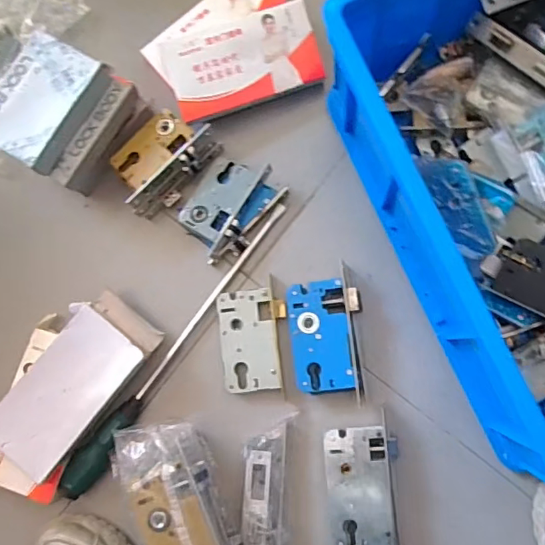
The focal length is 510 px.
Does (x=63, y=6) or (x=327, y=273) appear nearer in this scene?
(x=327, y=273)

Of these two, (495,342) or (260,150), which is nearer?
(495,342)

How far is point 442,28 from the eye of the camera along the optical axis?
0.56m

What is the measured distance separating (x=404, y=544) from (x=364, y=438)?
0.13 m

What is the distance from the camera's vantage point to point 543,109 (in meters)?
0.51

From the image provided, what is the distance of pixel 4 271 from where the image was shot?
1.14m

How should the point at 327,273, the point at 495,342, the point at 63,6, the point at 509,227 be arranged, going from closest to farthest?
the point at 495,342, the point at 509,227, the point at 327,273, the point at 63,6

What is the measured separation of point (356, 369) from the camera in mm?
531

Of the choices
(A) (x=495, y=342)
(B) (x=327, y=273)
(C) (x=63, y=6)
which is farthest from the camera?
(C) (x=63, y=6)

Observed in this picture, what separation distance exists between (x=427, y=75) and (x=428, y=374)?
0.33 meters

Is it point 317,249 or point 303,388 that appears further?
point 317,249

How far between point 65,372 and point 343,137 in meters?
0.41

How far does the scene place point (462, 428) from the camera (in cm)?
53.9

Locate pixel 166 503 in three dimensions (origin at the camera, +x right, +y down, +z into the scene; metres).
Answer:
(-0.104, 0.227, 0.500)

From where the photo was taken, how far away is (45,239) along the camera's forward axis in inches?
44.76

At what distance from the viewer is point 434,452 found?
1.806ft

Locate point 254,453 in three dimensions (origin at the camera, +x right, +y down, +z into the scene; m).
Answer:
(-0.019, 0.196, 0.546)

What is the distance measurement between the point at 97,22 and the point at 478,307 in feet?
1.86

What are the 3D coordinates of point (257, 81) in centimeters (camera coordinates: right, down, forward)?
(-1.6, -21.8, 58.8)

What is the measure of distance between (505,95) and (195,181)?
1.156ft

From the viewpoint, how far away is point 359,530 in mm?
511

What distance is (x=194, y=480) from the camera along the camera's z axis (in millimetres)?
504

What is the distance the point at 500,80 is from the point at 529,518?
1.531 feet
